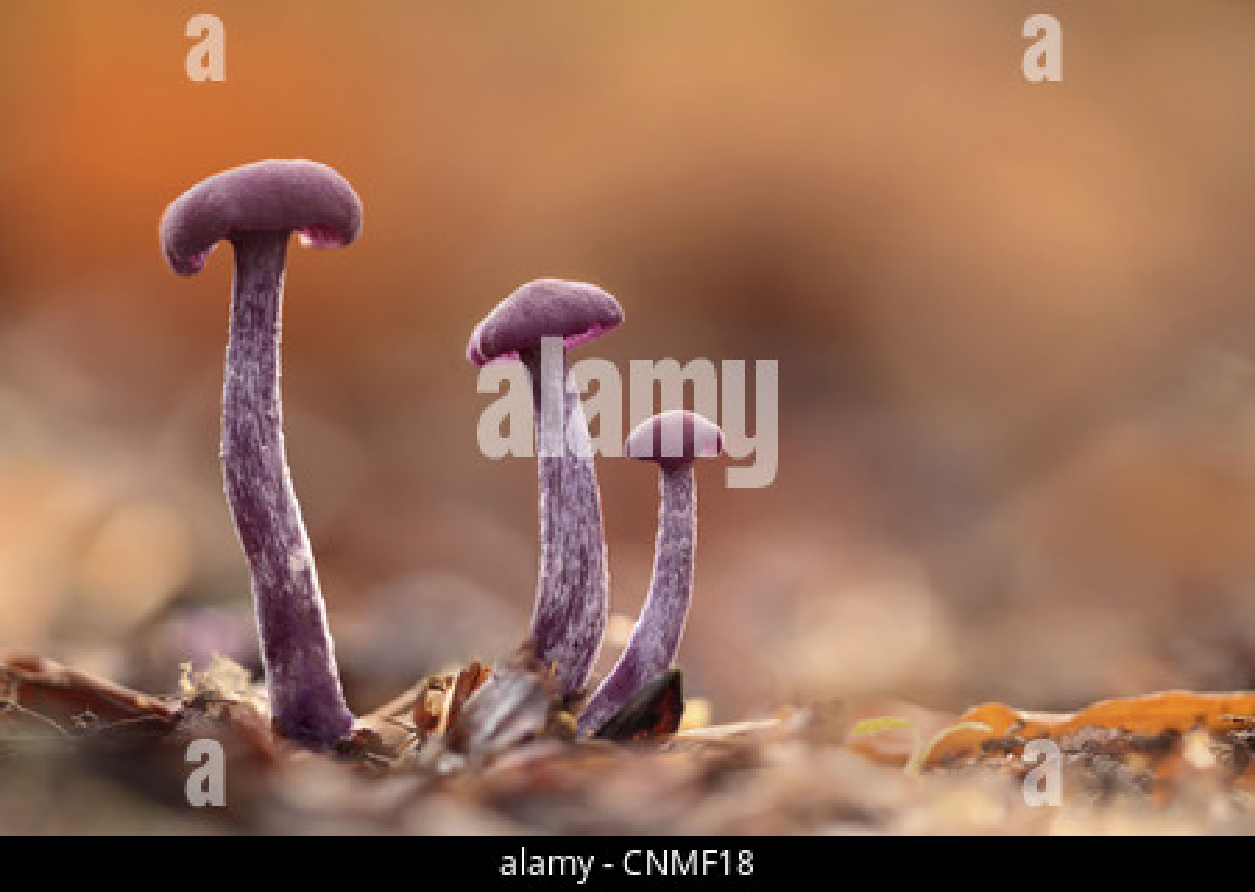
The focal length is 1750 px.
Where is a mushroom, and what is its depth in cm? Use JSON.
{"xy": [257, 416], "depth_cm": 21.5}
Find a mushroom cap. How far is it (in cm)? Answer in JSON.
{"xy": [260, 210], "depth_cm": 20.5}
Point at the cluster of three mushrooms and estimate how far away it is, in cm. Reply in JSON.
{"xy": [564, 472], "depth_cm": 22.1}
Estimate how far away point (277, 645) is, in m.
0.21
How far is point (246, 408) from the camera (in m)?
0.21
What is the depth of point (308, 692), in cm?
21.2
